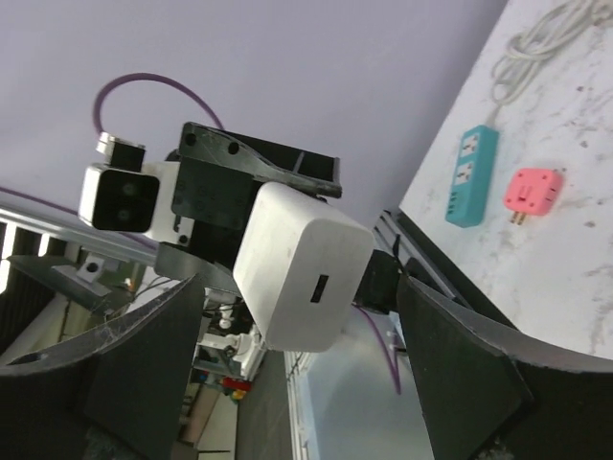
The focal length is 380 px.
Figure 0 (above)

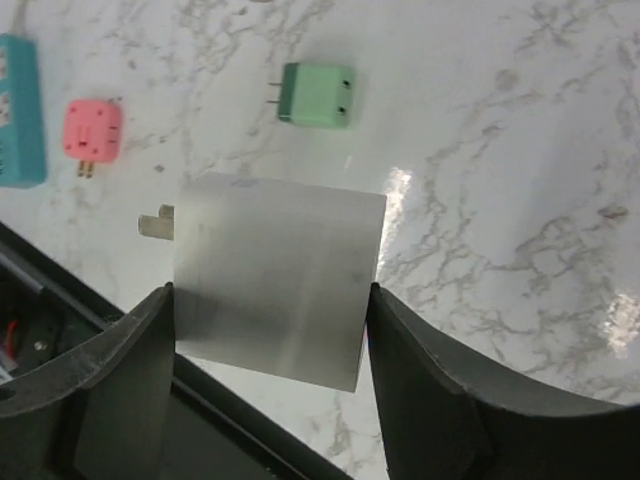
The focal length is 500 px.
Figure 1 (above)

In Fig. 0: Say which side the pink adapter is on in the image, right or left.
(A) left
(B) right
B

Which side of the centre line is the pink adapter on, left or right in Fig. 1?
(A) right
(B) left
B

